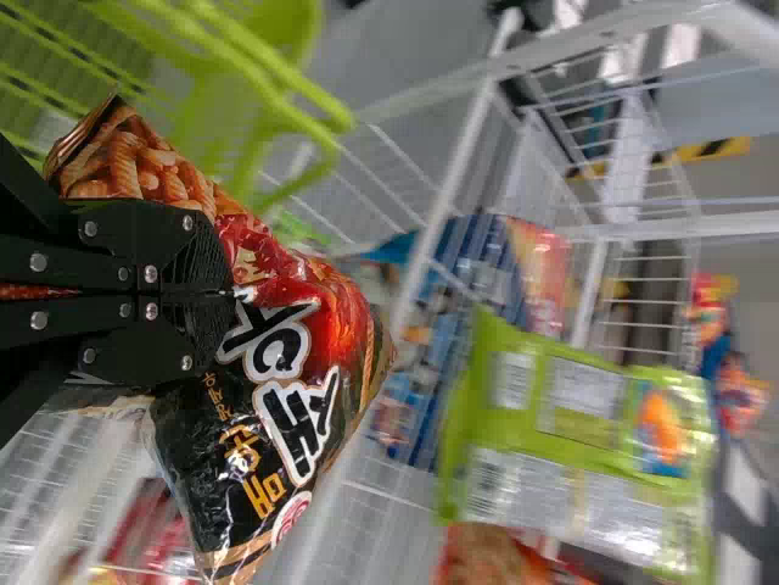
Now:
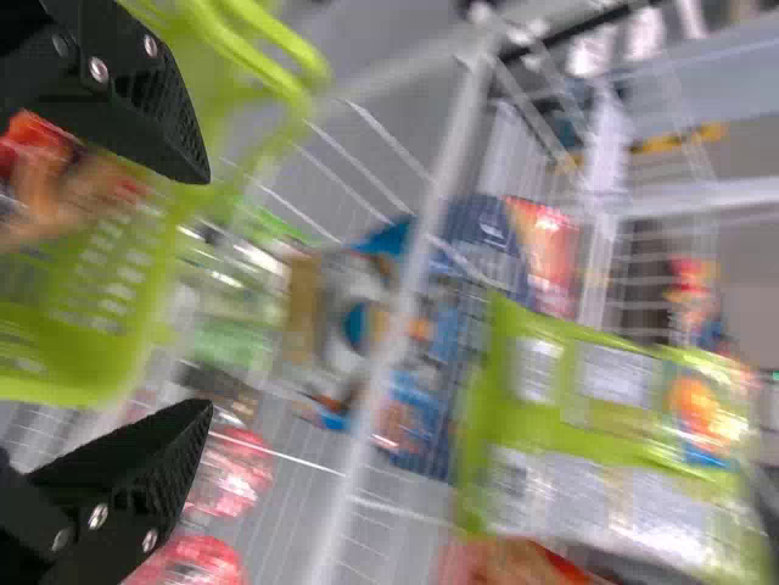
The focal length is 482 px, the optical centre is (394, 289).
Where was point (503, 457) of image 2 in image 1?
[479, 455]
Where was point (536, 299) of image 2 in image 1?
[526, 313]
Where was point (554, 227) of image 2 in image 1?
[551, 247]
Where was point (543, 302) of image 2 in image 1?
[534, 316]
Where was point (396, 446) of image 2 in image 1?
[391, 440]
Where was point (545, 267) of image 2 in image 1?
[539, 283]
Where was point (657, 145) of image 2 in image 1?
[681, 157]
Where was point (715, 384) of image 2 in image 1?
[682, 403]
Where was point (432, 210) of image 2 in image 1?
[428, 233]
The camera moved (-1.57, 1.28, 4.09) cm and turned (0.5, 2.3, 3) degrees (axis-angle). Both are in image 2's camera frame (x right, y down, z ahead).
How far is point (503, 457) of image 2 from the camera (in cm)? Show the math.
In image 1: (479, 455)
Lens distortion: small
Corrected for the turn = (479, 455) rotated by (-0.5, -2.3, -3) degrees = (468, 454)
Shift in x = 468 − 503 = -35 px
Pixels from centre = 468 − 394 = 74 px
Depth = (focal length × move right − pixels from centre × move ahead) ÷ shift = (482 × (-1.57) − 74 × 4.09) ÷ (-35) = (-756.74 − 302.66) ÷ (-35) = -1059.4 ÷ (-35) = 30.3 cm
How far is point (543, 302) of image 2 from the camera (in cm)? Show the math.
In image 1: (534, 316)
Lens distortion: small
Corrected for the turn = (534, 316) rotated by (-0.5, -2.3, -3) degrees = (515, 313)
Shift in x = 515 − 543 = -28 px
Pixels from centre = 515 − 394 = 121 px
Depth = (focal length × move right − pixels from centre × move ahead) ÷ shift = (482 × (-1.57) − 121 × 4.09) ÷ (-28) = (-756.74 − 494.89) ÷ (-28) = -1251.63 ÷ (-28) = 44.7 cm
